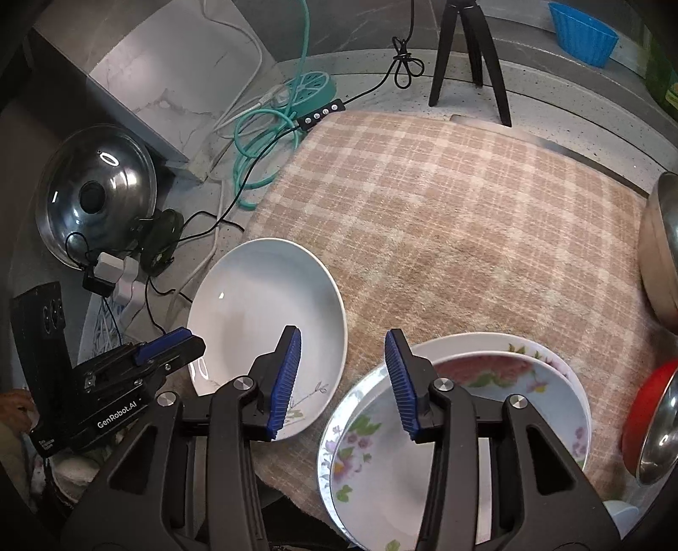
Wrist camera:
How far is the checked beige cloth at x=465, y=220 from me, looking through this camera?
I'd say 0.199 meters.

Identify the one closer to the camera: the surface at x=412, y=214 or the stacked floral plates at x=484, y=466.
The stacked floral plates at x=484, y=466 is nearer.

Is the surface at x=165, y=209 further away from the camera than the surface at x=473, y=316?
Yes

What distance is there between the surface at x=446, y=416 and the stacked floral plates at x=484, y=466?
0.138 meters

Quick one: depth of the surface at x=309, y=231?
0.252 meters, roughly.

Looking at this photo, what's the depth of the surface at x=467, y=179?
Looks like 0.210 meters.

